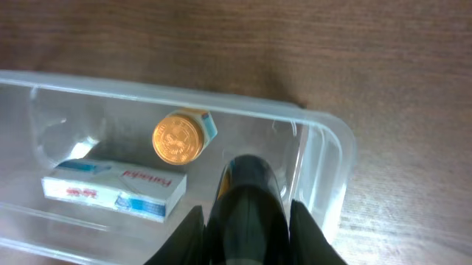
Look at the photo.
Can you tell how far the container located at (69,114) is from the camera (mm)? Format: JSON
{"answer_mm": 258}
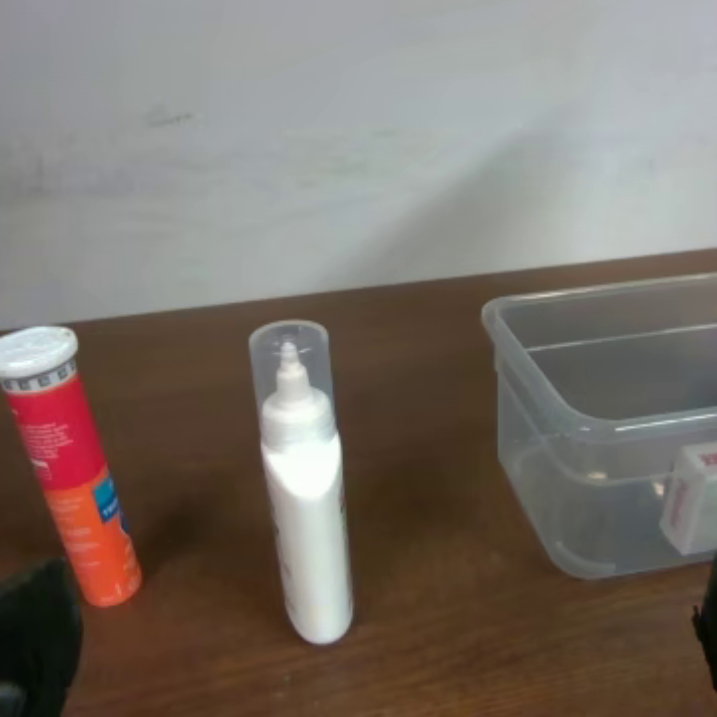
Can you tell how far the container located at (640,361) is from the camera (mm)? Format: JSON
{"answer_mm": 396}
